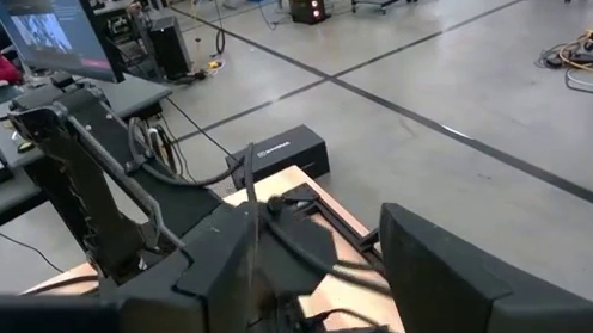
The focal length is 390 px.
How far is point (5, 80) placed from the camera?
2688 millimetres

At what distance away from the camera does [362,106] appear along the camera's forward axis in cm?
294.5

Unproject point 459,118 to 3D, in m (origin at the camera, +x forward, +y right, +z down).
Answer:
(2.573, 1.069, -0.316)

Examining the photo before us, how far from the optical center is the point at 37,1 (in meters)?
0.900

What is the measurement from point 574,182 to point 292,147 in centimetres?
142.0

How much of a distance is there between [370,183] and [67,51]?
1.646 metres

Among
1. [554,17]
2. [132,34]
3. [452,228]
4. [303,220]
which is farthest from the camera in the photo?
[132,34]

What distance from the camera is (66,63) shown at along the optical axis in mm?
1010

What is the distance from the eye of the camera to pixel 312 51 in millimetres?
4111

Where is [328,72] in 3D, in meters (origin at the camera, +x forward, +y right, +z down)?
(3.587, 0.291, -0.878)

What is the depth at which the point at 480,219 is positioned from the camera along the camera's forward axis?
185.1cm

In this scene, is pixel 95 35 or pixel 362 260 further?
pixel 95 35

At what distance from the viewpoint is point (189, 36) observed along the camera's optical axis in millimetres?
5298

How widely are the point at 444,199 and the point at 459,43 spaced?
84.95 inches

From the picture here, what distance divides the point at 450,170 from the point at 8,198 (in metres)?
1.988

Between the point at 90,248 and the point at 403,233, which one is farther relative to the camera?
the point at 90,248

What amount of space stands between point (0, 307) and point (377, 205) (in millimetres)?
2065

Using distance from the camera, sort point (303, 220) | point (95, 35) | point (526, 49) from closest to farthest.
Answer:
point (303, 220) → point (95, 35) → point (526, 49)

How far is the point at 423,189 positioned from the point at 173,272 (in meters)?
2.132

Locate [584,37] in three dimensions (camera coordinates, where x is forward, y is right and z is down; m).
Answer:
(2.943, 2.163, -0.974)

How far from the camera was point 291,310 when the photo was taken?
31.2cm

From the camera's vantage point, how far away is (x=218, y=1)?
20.932 ft

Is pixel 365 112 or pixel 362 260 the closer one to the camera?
pixel 362 260
